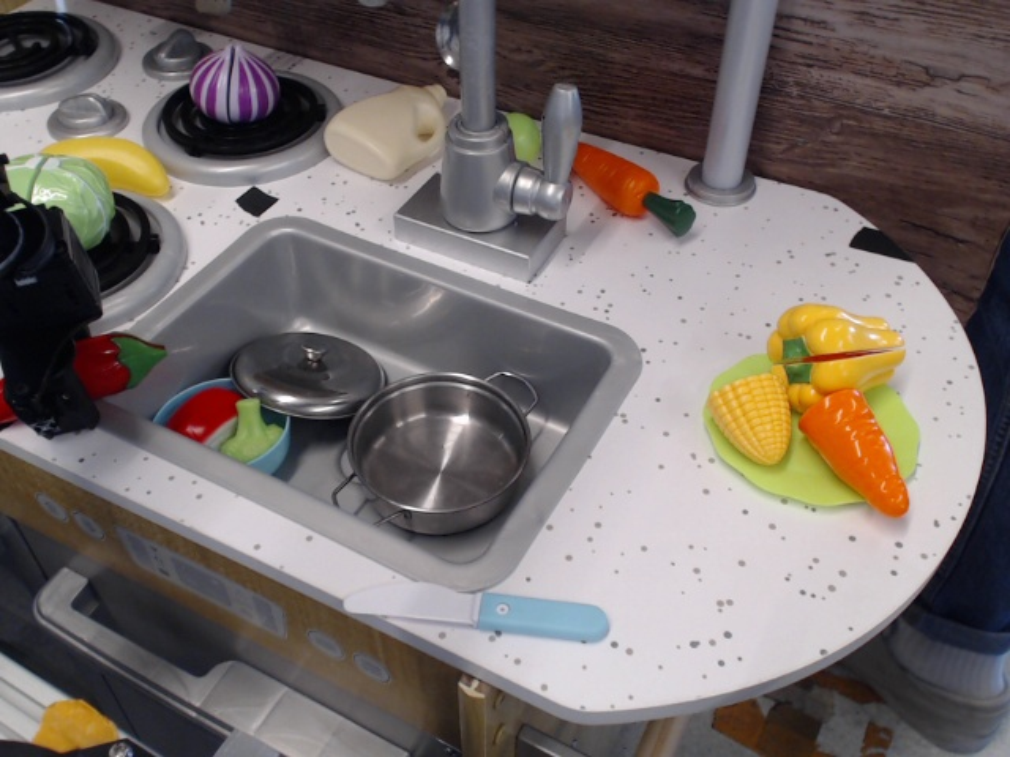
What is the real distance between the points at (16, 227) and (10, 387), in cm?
6.7
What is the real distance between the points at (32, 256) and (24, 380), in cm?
5.5
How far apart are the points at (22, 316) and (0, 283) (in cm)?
2.2
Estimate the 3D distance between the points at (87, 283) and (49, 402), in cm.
5.6
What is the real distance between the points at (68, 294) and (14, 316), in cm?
2.5
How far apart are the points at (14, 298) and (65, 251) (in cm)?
3.4
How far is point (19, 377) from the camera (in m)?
0.409
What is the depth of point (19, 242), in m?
0.392
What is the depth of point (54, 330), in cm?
42.2
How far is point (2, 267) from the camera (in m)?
0.387
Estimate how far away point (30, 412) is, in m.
0.416
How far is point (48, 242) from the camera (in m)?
0.394
